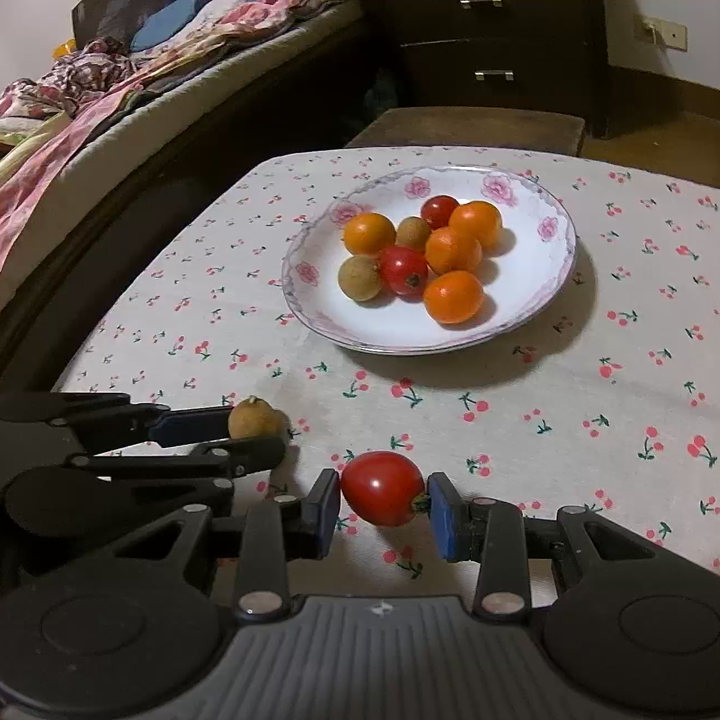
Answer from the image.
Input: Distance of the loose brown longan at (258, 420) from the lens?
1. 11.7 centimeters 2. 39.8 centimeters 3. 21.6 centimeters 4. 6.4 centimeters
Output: 3.
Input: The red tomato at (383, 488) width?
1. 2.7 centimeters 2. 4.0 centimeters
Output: 1.
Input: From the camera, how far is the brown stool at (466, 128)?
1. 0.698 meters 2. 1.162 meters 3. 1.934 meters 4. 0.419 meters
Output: 4.
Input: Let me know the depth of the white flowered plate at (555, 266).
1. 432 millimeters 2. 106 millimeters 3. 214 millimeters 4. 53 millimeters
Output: 3.
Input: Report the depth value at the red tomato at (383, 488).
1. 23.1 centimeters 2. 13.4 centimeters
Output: 2.
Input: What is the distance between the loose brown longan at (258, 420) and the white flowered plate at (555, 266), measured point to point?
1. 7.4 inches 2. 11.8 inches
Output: 1.
